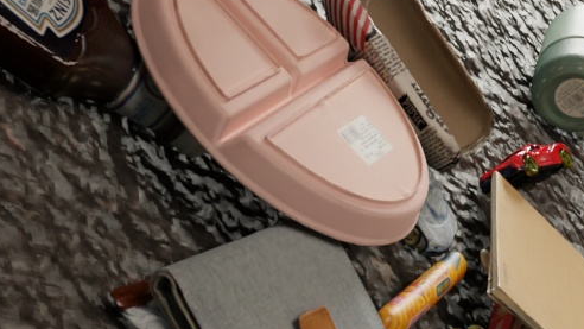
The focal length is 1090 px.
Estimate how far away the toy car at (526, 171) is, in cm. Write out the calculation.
Edges: (480, 186), (567, 147)
Physical size: about 8.0 cm
Size in the image = sqrt((567 - 480)^2 + (186 - 147)^2) = 95 px
Depth = focal length * physical size / size in the image = 1090 * 8.0 / 95 = 91.8 cm
